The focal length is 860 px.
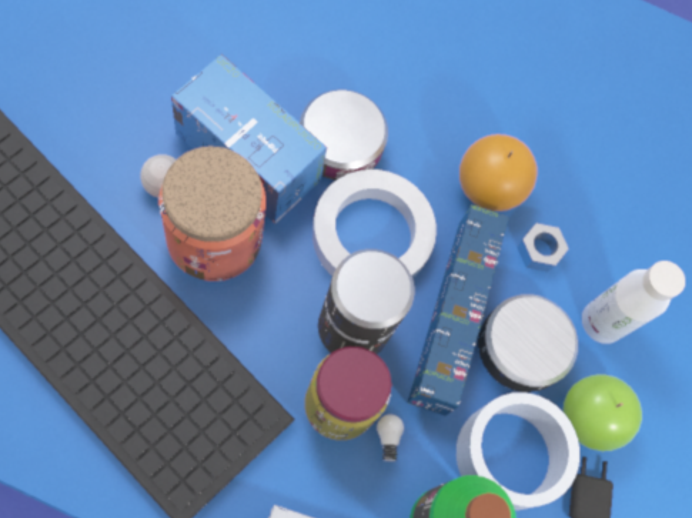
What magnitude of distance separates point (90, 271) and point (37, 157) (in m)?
0.12

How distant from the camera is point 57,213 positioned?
77.3cm

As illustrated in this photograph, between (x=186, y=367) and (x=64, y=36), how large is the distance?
0.36m

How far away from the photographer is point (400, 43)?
0.90 meters

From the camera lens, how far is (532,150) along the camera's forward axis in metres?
0.87

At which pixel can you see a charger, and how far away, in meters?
(591, 497), 0.745 meters

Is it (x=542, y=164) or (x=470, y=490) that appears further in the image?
(x=542, y=164)

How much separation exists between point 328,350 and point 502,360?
154 mm

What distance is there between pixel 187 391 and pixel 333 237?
0.624ft

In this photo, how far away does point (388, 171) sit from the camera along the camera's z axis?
845 millimetres

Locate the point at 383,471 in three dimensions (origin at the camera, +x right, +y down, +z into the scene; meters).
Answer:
(0.032, 0.185, 0.745)

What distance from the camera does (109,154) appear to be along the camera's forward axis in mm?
814

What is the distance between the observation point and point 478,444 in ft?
2.35

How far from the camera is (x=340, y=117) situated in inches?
32.24

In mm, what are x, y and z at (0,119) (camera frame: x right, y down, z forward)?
(-320, -130, 797)

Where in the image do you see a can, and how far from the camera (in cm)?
(365,301), 66.7 cm

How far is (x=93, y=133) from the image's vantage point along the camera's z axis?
2.688ft
